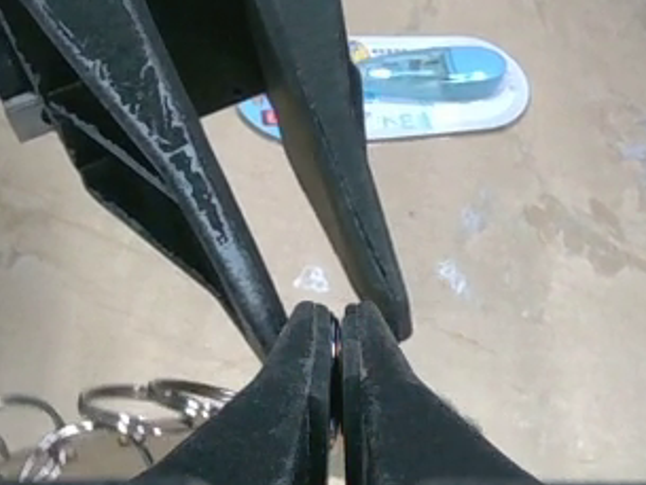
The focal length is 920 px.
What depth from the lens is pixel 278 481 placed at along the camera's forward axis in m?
0.078

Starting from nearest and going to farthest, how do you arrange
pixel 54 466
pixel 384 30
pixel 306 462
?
pixel 306 462, pixel 54 466, pixel 384 30

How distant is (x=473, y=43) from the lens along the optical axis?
53.6cm

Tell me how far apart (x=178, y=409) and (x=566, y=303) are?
195 mm

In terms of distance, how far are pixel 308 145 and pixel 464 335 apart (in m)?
0.295

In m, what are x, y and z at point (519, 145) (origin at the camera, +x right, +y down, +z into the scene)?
(0.109, -0.054, 0.507)

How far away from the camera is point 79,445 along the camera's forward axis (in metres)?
0.392

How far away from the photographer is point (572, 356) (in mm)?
438

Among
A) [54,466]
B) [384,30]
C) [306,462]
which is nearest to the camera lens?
[306,462]

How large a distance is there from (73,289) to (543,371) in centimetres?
22.4

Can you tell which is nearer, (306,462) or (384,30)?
(306,462)

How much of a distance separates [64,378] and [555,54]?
33.9 centimetres

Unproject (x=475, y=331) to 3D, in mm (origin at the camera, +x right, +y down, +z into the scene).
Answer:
(73, 42, 441)

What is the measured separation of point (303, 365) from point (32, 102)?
0.114m

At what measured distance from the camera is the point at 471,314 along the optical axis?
446 mm

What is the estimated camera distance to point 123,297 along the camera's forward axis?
17.02 inches

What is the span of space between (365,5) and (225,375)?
0.258m

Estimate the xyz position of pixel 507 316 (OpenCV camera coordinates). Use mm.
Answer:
(90, 36, 447)

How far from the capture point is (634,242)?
1.573ft

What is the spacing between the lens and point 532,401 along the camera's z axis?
16.69 inches

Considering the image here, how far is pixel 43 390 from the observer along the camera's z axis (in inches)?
15.90

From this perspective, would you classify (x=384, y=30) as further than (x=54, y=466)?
Yes

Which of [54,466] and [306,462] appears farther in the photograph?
[54,466]
